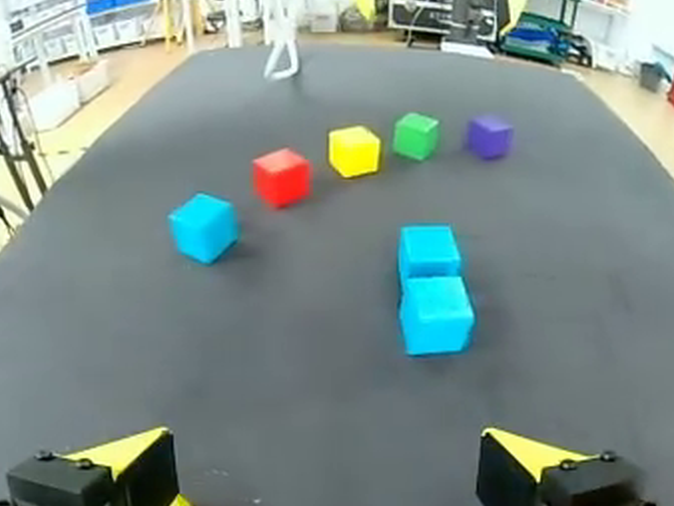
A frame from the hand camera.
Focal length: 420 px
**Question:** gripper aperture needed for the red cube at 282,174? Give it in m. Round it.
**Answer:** approx. 0.04 m

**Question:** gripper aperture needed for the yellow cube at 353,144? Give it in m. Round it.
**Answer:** approx. 0.04 m

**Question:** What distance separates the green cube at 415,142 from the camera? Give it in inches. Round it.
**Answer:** approx. 14 in

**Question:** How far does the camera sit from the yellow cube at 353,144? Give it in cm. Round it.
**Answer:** approx. 32 cm

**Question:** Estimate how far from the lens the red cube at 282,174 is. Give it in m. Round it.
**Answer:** approx. 0.29 m

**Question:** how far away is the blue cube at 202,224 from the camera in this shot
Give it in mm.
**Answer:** approx. 247 mm

